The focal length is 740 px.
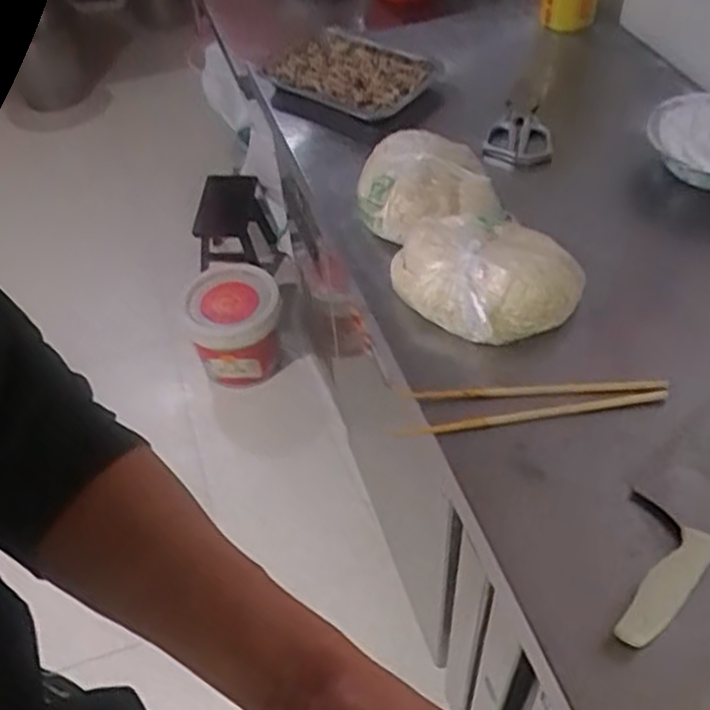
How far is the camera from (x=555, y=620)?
0.597 metres

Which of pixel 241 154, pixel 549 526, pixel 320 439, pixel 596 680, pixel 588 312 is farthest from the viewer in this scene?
pixel 241 154

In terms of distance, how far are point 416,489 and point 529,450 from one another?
0.563 m

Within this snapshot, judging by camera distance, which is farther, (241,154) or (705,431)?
(241,154)

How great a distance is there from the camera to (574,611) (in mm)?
601

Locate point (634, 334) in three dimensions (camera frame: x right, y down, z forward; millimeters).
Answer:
(307, -22, 814)

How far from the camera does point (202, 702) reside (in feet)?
4.212

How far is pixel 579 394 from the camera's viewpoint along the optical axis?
711 mm

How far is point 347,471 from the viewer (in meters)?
1.623

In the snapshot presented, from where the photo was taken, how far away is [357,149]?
36.88 inches

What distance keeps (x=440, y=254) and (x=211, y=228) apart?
1.213 m

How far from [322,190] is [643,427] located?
1.557ft

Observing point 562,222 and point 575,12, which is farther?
point 575,12

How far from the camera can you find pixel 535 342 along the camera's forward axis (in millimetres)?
752

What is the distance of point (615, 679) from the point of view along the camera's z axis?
0.577 meters

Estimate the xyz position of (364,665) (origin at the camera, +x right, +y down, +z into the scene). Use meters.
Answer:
(0.005, 0.152, 0.363)

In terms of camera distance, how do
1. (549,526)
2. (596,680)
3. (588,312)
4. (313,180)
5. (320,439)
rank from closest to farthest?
(596,680) < (549,526) < (588,312) < (313,180) < (320,439)

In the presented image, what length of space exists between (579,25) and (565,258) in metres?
0.412

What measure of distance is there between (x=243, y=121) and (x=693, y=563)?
1309mm

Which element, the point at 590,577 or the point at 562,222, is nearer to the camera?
the point at 590,577

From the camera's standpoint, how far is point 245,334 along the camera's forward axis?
1602 millimetres

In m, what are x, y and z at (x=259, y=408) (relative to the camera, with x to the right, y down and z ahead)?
(-0.230, 0.128, 1.777)

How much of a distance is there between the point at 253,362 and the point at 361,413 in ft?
1.285
